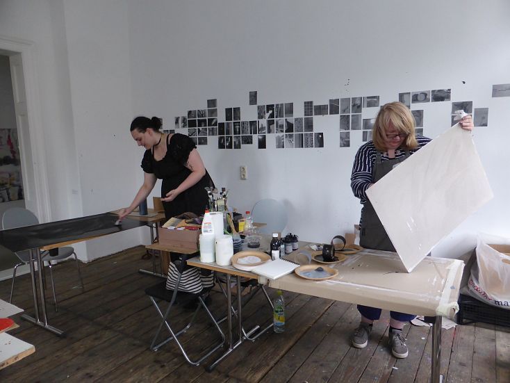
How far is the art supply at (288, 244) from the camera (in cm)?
228.2
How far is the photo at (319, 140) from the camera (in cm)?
356.9
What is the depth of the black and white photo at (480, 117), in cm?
280.4
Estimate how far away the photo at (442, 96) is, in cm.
306.0
